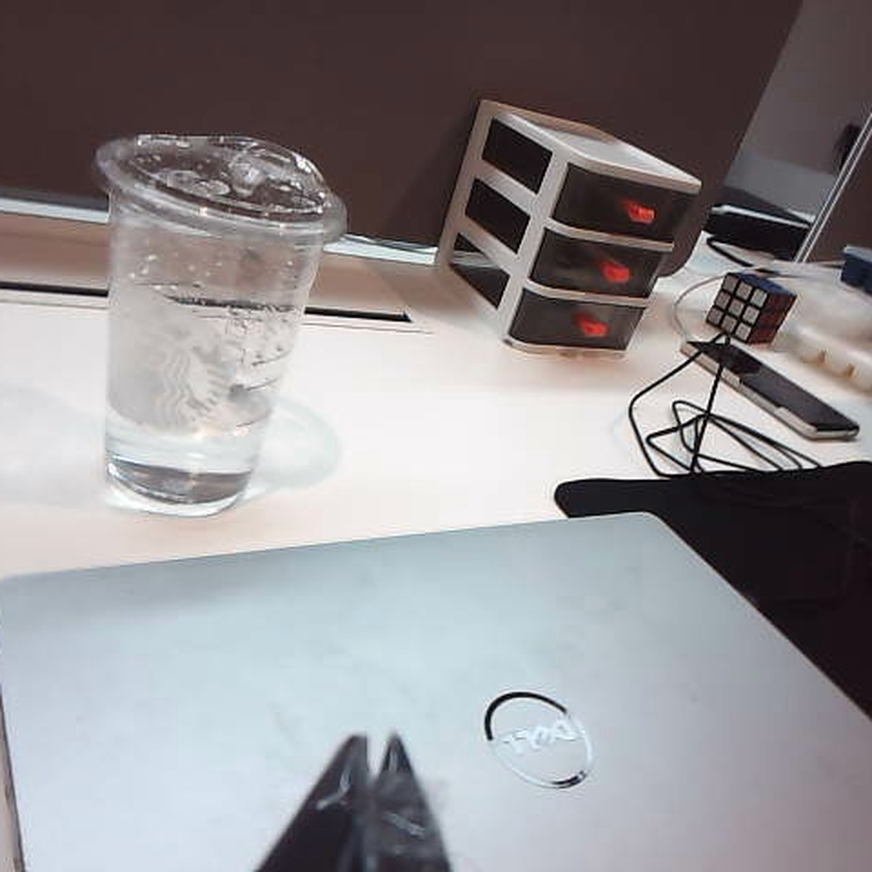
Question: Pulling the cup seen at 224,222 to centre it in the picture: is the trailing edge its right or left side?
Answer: Left

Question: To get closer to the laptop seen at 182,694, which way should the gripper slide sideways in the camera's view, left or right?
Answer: Left

